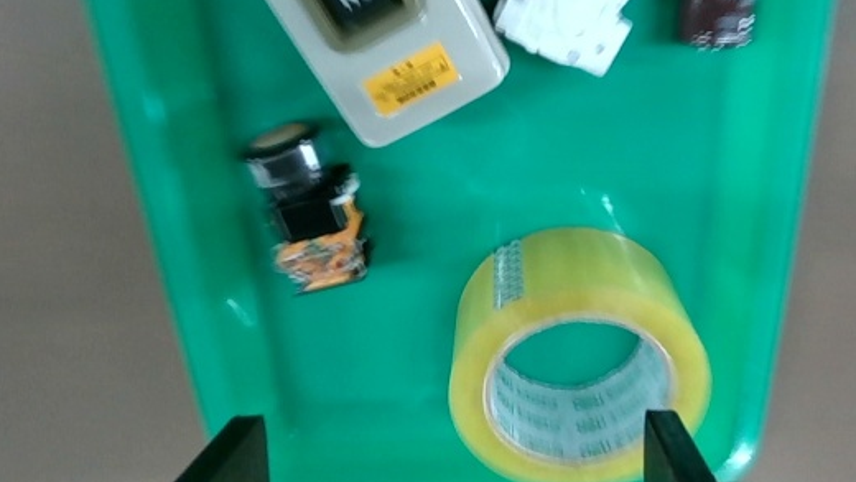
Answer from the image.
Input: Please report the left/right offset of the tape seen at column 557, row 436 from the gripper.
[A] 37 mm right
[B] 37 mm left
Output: A
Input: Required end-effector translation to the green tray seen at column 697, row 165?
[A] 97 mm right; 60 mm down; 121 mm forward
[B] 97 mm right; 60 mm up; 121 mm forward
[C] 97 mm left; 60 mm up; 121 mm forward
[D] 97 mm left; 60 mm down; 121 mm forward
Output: B
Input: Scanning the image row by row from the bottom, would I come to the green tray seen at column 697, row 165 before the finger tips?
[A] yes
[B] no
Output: B
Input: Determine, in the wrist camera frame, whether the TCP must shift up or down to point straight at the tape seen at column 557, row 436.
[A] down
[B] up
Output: A
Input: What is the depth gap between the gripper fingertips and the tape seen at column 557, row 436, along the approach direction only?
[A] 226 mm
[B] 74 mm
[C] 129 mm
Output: C
